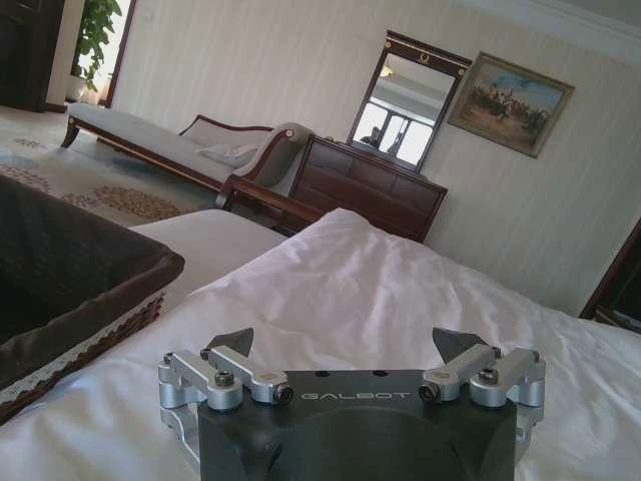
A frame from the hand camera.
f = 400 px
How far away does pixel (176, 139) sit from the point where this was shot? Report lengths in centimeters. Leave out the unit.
324.0
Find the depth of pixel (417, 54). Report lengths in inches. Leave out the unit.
127.9
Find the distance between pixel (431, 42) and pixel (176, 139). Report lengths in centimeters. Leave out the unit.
225.0
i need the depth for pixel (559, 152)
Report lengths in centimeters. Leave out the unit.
323.9
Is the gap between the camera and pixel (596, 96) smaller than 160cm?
no
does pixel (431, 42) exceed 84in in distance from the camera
yes
